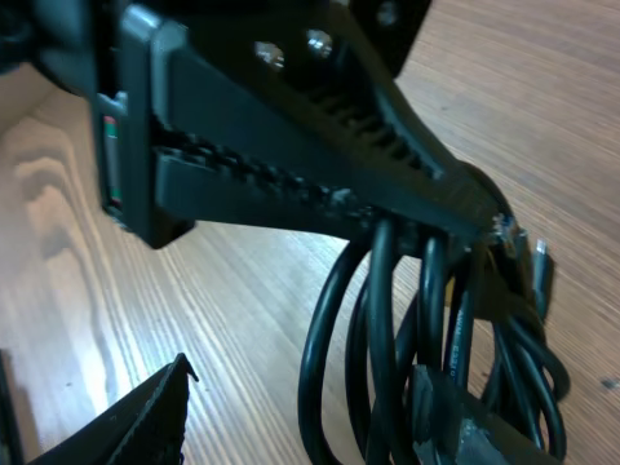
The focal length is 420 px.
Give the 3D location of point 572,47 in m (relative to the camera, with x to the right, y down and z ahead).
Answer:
(0.249, -0.176, 0.396)

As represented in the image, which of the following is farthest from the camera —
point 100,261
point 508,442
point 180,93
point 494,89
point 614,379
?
point 100,261

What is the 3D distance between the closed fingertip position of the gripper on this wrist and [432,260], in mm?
44

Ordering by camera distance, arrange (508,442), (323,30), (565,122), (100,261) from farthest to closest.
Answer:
1. (100,261)
2. (565,122)
3. (323,30)
4. (508,442)

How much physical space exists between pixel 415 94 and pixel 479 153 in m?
0.100

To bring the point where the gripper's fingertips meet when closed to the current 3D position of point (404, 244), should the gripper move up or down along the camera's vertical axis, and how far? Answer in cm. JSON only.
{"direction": "up", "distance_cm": 3.2}

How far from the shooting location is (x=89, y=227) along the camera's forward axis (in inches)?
19.84

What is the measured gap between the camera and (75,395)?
0.401 m

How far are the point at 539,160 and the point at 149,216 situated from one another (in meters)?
0.342

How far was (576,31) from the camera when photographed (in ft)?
1.321

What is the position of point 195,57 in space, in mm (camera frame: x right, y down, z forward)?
(-23, -35, 83)

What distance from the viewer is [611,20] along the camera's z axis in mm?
395

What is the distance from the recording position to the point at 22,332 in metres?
0.463

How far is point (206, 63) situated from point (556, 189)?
1.107 feet

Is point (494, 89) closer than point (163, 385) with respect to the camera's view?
No

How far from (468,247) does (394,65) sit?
0.323 ft

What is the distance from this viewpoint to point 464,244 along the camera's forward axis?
0.347 feet

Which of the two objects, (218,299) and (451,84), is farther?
(451,84)

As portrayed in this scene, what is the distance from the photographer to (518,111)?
1.259 ft

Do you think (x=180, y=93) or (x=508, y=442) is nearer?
(x=508, y=442)

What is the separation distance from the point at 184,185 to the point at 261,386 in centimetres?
27.6

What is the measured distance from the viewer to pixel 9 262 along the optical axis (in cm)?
52.6

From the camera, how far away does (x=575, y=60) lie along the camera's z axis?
0.389m

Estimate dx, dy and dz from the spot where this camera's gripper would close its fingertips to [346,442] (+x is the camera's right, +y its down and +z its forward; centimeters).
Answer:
(2.8, 11.8, 20.9)

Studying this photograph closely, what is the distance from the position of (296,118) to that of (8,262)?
1.921 ft

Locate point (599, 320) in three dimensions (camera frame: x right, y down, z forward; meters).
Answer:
(0.199, 0.061, 0.288)

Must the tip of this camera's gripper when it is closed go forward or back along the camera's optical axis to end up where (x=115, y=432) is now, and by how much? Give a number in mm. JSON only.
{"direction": "back", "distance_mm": 33}
